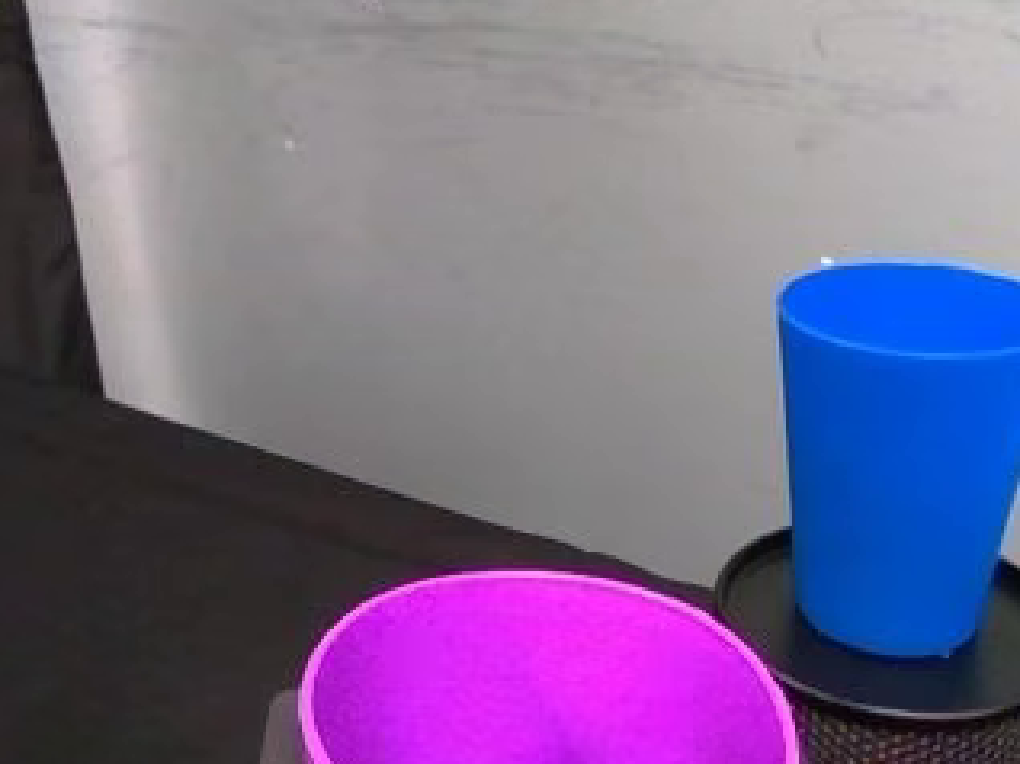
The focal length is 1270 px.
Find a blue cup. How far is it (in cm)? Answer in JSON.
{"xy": [909, 361], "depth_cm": 26.1}
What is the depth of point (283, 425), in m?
1.058
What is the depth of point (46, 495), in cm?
58.7
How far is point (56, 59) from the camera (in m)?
1.057
